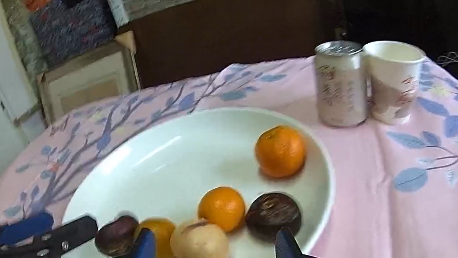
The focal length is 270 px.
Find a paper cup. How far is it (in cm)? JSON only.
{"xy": [392, 62], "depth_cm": 21.8}
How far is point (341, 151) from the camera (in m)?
0.262
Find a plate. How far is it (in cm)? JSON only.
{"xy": [160, 173], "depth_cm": 30.7}
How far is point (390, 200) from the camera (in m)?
0.193
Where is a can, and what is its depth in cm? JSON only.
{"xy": [341, 79], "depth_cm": 25.8}
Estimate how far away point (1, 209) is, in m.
0.350
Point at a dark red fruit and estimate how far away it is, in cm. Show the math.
Location: (275, 211)
Endpoints: (246, 226), (299, 207)
Apparent span = sqrt((299 - 246)**2 + (226 - 207)**2) = 56 px
Actual span ~ 4.1 cm
Depth = focal length * actual span / apparent span = 270 * 4.1 / 56 = 19.8 cm
